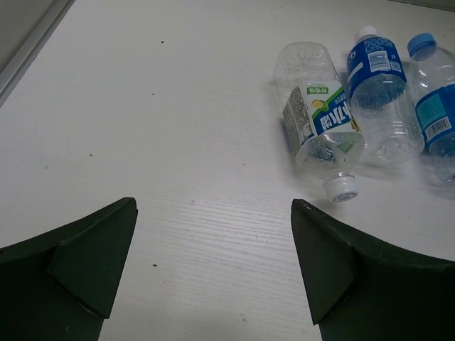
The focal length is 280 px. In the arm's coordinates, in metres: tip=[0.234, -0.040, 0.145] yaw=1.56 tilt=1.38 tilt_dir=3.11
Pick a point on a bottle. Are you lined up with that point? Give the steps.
Bottle: at (325, 140)
Where the gripper would land if it went straight down: (201, 258)
Error right in the picture ≈ 0.117 m
Error up in the picture ≈ 0.104 m
Picture right, in the arm's axes = (cos(yaw), sin(yaw)) = (cos(1.56), sin(1.56)) = (0.011, 1.000)
Picture up, in the arm's axes = (-sin(yaw), cos(yaw)) = (-1.000, 0.011)
Move = error right * picture right + error up * picture up = 0.117 * (0.011, 1.000) + 0.104 * (-1.000, 0.011) = (-0.103, 0.118) m
Goal = tip + move = (0.234, -0.040) + (-0.103, 0.118) = (0.131, 0.078) m
Distance to move = sqrt((-0.103)^2 + 0.118^2) = 0.157 m
Lined up (within 0.02 m)? 0.157 >= 0.02, so no
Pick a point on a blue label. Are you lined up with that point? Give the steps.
Blue label: at (373, 57)
Where the gripper would land if it went straight down: (201, 258)
Error right in the picture ≈ 0.200 m
Error up in the picture ≈ 0.232 m
Picture right, in the arm's axes = (cos(yaw), sin(yaw)) = (cos(1.56), sin(1.56)) = (0.011, 1.000)
Picture up, in the arm's axes = (-sin(yaw), cos(yaw)) = (-1.000, 0.011)
Move = error right * picture right + error up * picture up = 0.200 * (0.011, 1.000) + 0.232 * (-1.000, 0.011) = (-0.230, 0.203) m
Goal = tip + move = (0.234, -0.040) + (-0.230, 0.203) = (0.004, 0.163) m
Distance to move = sqrt((-0.230)^2 + 0.203^2) = 0.307 m
Lined up (within 0.02 m)? 0.307 >= 0.02, so no
